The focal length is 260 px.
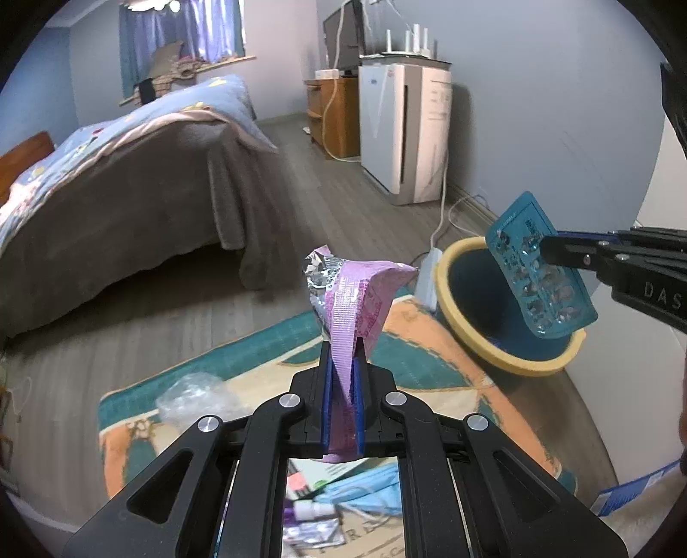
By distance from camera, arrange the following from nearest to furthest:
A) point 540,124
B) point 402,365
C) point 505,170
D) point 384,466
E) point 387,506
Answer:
point 387,506 → point 384,466 → point 402,365 → point 540,124 → point 505,170

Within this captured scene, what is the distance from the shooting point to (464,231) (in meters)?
0.878

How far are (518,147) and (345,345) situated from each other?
870 millimetres

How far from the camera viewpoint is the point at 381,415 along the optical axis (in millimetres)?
72

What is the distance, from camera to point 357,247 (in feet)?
2.713

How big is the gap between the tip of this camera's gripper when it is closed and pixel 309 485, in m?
0.167

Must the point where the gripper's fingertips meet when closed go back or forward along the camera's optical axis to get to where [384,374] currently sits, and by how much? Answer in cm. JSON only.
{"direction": "back", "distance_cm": 3.5}

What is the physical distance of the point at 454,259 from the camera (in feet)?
1.247

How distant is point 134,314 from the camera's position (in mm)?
653

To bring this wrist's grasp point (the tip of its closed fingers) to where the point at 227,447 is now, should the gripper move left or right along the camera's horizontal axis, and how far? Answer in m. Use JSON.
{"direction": "left", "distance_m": 0.033}

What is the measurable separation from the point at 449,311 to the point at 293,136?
2123mm

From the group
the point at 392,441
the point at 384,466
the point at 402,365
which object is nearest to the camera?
the point at 392,441

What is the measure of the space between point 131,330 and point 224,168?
0.565 metres

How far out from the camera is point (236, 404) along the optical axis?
0.254m

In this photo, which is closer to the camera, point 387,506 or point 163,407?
point 387,506

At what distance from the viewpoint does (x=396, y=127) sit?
79.0 cm

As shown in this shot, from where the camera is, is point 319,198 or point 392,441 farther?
point 319,198

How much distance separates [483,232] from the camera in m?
0.866

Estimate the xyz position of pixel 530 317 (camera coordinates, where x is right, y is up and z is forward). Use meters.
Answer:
(0.135, -0.025, 0.156)

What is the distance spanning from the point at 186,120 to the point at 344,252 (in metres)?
0.591

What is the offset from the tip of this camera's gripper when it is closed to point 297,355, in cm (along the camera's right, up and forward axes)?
(-5.6, -5.1, 17.4)

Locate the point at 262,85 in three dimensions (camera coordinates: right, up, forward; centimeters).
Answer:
(-89.4, 215.6, 218.2)

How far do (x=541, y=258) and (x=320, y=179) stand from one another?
1218 millimetres

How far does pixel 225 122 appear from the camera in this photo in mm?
496

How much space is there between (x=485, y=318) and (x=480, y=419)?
513mm

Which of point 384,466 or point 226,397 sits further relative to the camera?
point 226,397

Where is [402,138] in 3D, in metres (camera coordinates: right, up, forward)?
(0.206, 0.512, 0.818)
